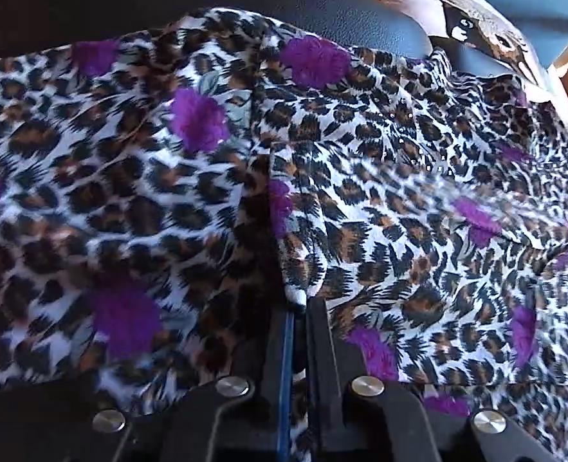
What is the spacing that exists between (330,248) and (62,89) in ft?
0.41

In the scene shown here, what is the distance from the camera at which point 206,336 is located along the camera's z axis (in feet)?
0.40

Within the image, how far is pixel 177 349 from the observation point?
11.6 cm

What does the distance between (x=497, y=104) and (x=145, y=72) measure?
0.20 m

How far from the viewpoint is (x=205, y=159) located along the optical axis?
139 millimetres

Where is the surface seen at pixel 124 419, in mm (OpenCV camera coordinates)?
(-31, 37, 66)

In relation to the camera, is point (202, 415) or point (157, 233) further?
point (157, 233)

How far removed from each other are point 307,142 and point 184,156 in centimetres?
4.7

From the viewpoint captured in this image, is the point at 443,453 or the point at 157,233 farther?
the point at 157,233

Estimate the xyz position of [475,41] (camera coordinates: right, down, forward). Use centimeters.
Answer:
(27.7, -27.0, 47.6)

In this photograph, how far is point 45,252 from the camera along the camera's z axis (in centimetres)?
10.8

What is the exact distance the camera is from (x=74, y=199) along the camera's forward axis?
0.12 metres

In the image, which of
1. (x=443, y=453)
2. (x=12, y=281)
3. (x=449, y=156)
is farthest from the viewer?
(x=449, y=156)

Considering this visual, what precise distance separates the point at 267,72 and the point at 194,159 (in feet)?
0.19

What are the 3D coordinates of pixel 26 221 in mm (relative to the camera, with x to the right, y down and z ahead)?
(-84, -1, 109)

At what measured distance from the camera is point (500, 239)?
161 millimetres

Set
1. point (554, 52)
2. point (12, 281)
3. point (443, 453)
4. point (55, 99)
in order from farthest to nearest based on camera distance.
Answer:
point (554, 52) → point (55, 99) → point (12, 281) → point (443, 453)

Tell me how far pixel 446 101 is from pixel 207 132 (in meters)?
0.13

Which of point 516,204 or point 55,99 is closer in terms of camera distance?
point 55,99

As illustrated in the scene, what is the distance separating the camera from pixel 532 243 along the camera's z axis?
0.17m

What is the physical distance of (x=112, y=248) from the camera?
0.12m

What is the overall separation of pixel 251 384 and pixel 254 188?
3.03 inches

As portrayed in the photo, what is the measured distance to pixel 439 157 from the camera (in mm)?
182
